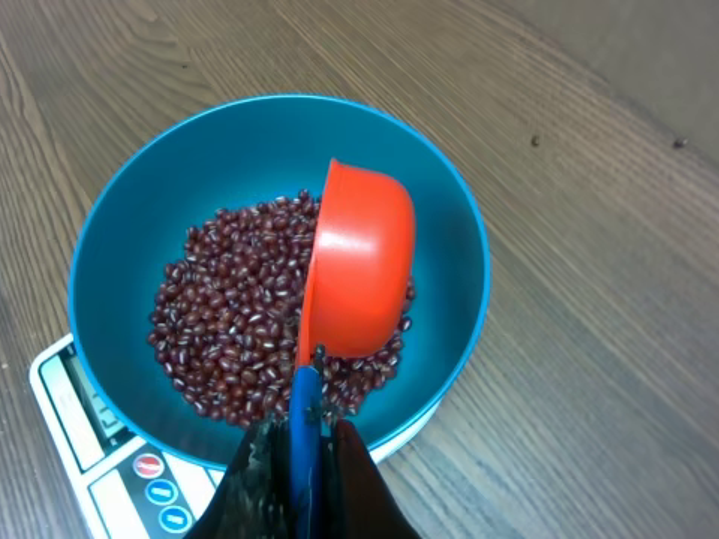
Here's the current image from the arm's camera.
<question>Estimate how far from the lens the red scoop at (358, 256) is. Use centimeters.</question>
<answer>12.9 centimeters.</answer>
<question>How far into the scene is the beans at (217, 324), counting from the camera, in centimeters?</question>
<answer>22.4 centimeters.</answer>
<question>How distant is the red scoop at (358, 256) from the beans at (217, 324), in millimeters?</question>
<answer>119 millimeters.</answer>
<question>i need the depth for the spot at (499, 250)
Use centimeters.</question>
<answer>31.4 centimeters.</answer>
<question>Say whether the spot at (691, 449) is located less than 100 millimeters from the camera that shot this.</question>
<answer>No.</answer>
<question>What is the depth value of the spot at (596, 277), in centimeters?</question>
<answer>30.8 centimeters.</answer>
